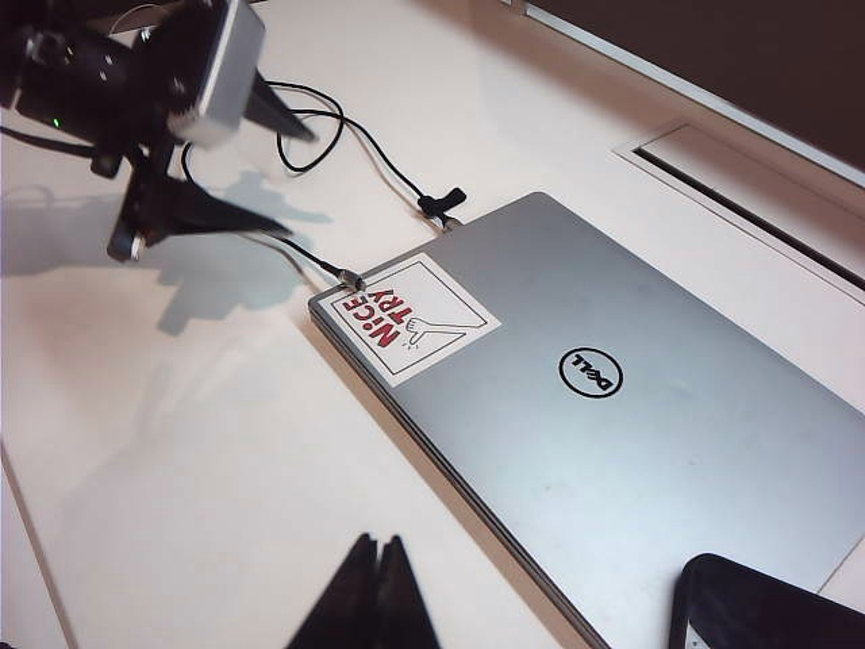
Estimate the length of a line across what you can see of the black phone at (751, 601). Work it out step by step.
Actual size ~ 7.7 cm
Endpoints: (675, 601), (830, 601)
Size in the image = 830 - 675 = 155 px
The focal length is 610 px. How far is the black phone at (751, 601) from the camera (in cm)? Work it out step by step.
Distance from the camera = focal length * actual size / size in the image = 610 * 7.7 / 155 = 30.3 cm
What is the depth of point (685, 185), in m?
0.574
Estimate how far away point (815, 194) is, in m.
0.575
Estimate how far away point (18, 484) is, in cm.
34.2
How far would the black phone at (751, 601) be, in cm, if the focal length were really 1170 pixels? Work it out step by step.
Distance from the camera = focal length * actual size / size in the image = 1170 * 7.7 / 155 = 58.1 cm
